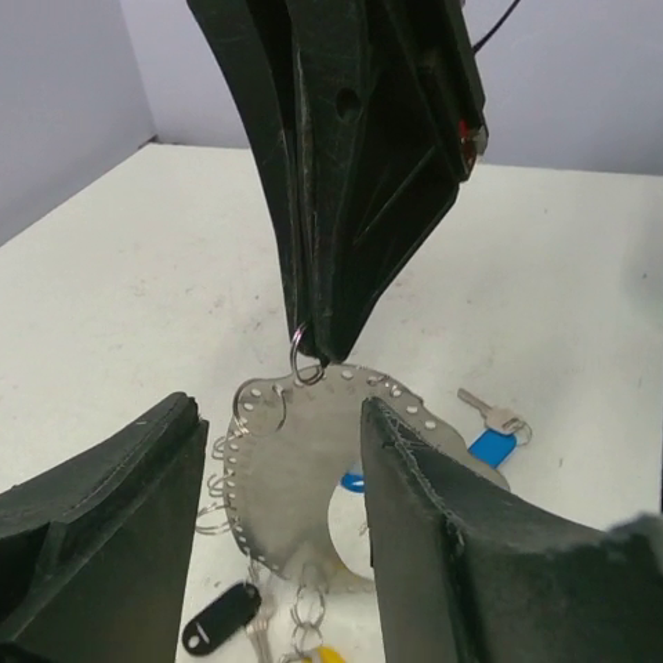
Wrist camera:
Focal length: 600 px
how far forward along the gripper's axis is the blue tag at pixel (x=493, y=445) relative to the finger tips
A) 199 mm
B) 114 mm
B)

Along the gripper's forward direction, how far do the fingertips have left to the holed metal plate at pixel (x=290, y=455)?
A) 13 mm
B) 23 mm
B)

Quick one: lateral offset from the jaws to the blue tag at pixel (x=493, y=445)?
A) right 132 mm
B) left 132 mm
A)

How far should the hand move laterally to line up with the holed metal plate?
Right 2 mm.

